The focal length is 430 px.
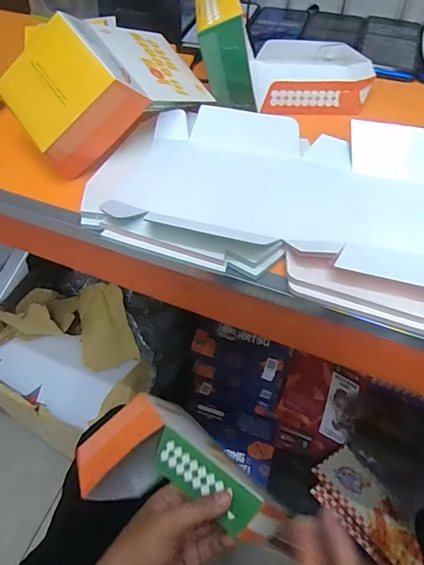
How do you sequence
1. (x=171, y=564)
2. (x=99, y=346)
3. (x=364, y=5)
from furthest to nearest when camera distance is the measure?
(x=99, y=346) > (x=364, y=5) > (x=171, y=564)

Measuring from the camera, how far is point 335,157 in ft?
1.276

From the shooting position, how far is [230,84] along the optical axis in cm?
43.6

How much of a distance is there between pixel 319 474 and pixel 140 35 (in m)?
0.788

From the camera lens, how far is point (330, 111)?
1.506ft

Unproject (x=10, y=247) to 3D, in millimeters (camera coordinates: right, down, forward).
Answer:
(-487, -85, 995)

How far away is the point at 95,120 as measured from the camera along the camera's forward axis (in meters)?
0.349

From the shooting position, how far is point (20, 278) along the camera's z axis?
98.7 centimetres

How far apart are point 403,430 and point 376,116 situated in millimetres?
711

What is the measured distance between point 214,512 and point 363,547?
0.581 metres

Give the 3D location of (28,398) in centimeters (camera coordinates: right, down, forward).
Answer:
(-35.2, 21.9, 81.7)

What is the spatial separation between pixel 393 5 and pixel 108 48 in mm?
467

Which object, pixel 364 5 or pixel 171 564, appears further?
pixel 364 5

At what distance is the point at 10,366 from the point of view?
2.890ft

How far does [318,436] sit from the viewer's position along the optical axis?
36.92 inches

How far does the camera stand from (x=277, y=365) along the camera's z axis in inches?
32.57

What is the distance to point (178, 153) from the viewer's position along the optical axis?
0.403 metres

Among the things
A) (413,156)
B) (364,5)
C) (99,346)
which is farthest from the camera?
(99,346)

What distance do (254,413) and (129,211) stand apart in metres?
0.703

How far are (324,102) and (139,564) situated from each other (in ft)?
1.489

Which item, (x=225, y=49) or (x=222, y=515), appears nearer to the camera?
(x=222, y=515)

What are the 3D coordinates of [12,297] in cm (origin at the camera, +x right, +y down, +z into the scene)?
(-45.5, 3.1, 95.1)

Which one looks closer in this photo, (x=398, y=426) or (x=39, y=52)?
(x=39, y=52)
